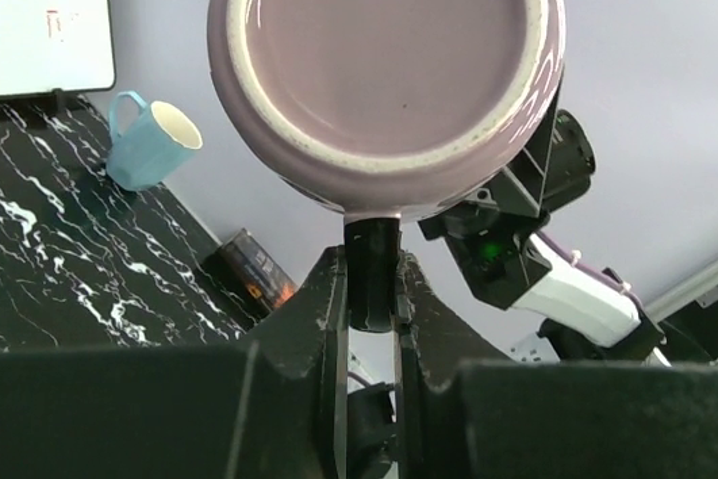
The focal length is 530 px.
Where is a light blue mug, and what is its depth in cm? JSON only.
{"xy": [161, 140], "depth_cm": 66.4}
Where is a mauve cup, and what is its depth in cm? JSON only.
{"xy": [387, 26], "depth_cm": 12.0}
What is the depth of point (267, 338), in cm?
8.3
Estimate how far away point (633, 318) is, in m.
0.53
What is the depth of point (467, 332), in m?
0.09
